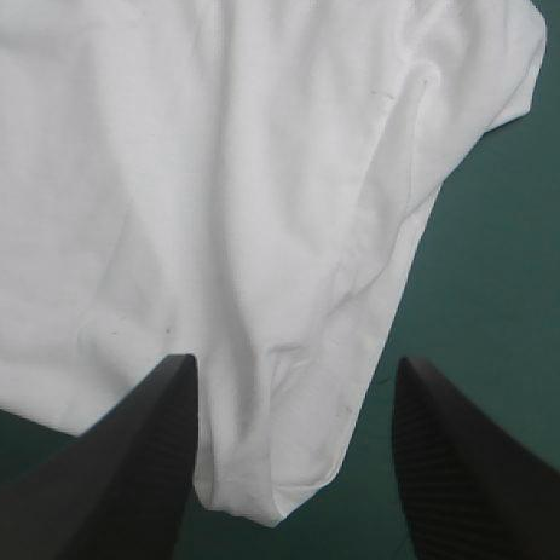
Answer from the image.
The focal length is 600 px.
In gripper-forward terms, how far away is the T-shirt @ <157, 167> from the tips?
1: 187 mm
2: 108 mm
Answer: 1
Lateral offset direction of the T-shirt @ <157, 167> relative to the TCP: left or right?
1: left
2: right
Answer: 1
